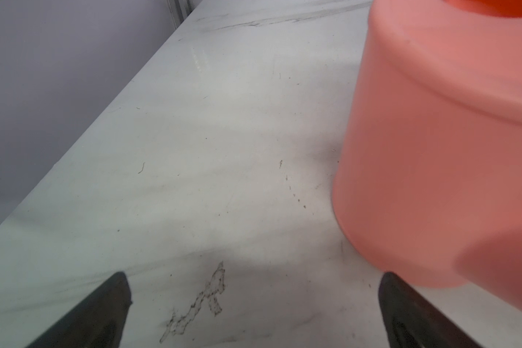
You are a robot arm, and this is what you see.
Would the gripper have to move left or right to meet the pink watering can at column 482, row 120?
right

